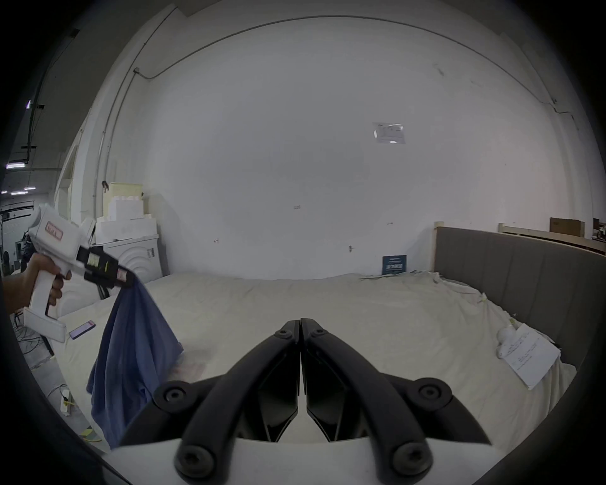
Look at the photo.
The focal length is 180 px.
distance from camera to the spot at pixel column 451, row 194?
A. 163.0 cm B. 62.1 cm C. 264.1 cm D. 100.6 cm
D. 100.6 cm
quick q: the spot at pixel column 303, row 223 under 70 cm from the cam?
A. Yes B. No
B. No
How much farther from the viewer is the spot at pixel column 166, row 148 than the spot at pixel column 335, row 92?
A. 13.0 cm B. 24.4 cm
B. 24.4 cm
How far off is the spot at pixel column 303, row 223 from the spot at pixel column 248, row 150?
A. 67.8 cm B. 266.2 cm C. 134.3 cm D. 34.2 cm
A. 67.8 cm
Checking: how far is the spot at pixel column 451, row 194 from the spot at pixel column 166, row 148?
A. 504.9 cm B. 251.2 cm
B. 251.2 cm
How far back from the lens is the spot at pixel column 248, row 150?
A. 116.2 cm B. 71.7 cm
A. 116.2 cm
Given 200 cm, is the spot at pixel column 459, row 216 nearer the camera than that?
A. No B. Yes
B. Yes
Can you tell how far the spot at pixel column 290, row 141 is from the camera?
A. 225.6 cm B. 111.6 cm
B. 111.6 cm
